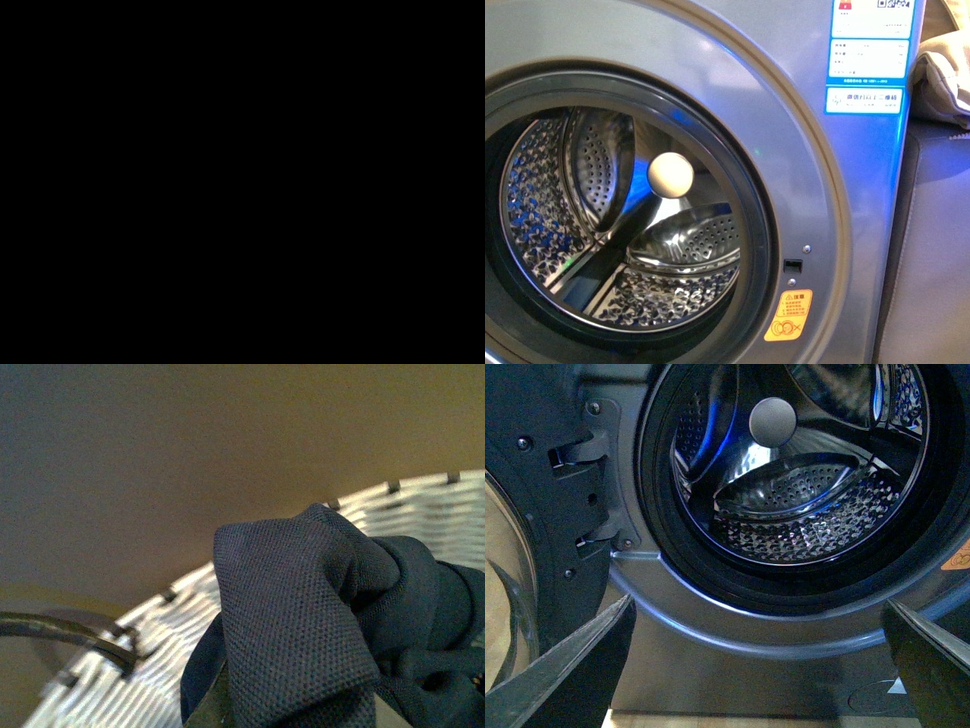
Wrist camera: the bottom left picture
How far does the camera sit from the white woven basket seen at column 151, row 629? Tell me briefly.
=> It's 17.7 centimetres away.
What's the range from the camera to the point at column 100, row 463? Tell me briefly.
=> I'd say 13.9 centimetres.
How much distance lies between the point at column 239, row 505 and the white woven basket seen at column 151, row 629, point to point? Tell me briefly.
=> About 8.9 centimetres.
How far away does the point at column 114, row 653 sit from the point where this was shot? Tell me briefly.
=> Looks like 16.2 centimetres.
Is the point at column 444, row 450 nearer to the camera than the point at column 299, row 452, or the other way round? Tell me briefly.
=> Going with the point at column 299, row 452.
